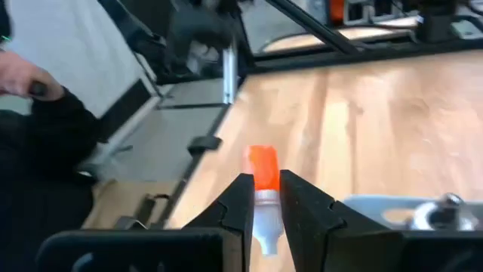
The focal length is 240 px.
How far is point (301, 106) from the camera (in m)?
0.43
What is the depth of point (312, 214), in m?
0.07
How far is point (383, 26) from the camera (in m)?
0.54
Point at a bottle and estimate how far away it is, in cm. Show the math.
Pixel: (262, 154)
Edges: (263, 146), (269, 254)
Span in the image = sqrt((269 - 263)**2 + (254 - 146)**2) = 108 px
True span ~ 5.0 cm
Distance = focal length * true span / span in the image = 240 * 5.0 / 108 = 11.1 cm
